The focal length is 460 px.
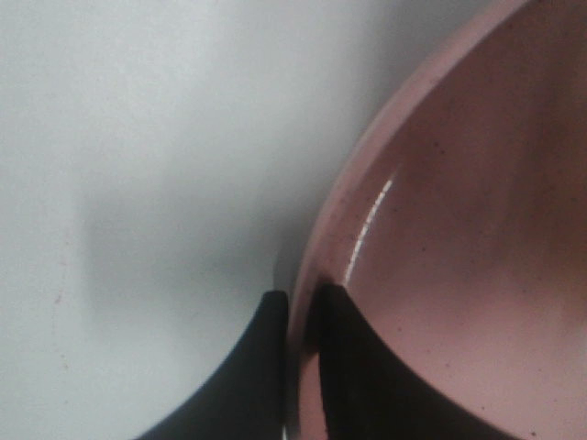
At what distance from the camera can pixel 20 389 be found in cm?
13.7

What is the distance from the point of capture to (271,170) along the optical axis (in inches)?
4.60

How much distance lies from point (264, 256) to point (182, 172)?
0.031 meters

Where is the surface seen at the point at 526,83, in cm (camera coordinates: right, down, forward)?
(5.7, -2.9, 11.3)

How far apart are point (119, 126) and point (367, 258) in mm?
71

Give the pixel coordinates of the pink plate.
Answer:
[459, 230]

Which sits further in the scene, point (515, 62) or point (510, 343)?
point (510, 343)

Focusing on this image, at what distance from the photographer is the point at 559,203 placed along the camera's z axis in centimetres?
12.3

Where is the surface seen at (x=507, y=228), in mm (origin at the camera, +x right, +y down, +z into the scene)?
(58, 7, 125)

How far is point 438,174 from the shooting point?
0.389 feet

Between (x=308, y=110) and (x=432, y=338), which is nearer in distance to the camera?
(x=308, y=110)

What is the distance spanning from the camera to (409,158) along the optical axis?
0.116m

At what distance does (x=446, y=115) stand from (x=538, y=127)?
2.4 centimetres

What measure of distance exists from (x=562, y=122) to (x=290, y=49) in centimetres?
7.0

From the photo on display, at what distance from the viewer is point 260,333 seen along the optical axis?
0.302 feet

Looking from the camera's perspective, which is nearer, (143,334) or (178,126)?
(178,126)

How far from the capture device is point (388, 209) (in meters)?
0.120

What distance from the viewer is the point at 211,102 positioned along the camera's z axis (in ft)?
0.362
